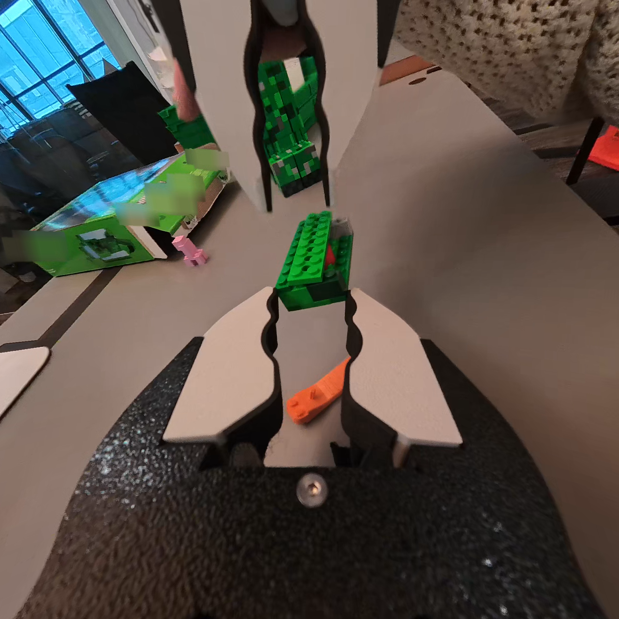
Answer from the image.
Query: Tell me which of pixel column 131, row 172 and pixel column 58, row 349 sits nearer to the lens.
Result: pixel column 58, row 349
Query: Okay, pixel column 103, row 362 versus pixel column 545, row 45: which one's closer to the camera?
Result: pixel column 545, row 45
Query: Report the depth value at pixel column 477, row 105. (in mm)
Result: 388
Query: Does pixel column 614, row 609 lie beyond 60 mm of the camera?
Result: Yes.
Query: What distance separates pixel column 43, row 421 from the camera? (in mm)
Result: 244
Query: need distance pixel column 545, row 45 to pixel column 131, row 172
(in mm)
Result: 613
